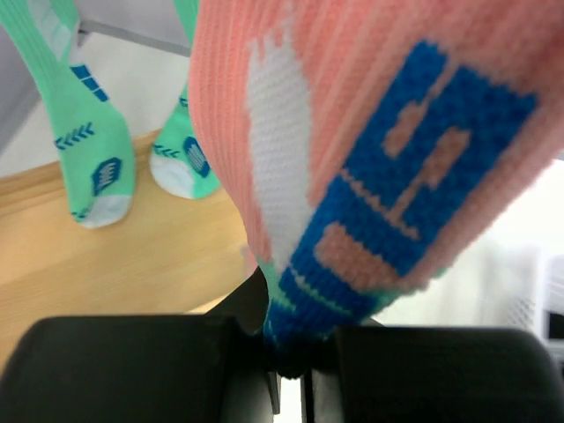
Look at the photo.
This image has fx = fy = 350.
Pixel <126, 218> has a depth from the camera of 42 cm.
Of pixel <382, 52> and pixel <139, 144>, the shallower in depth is pixel <382, 52>.
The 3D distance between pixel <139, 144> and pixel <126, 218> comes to 9 cm.
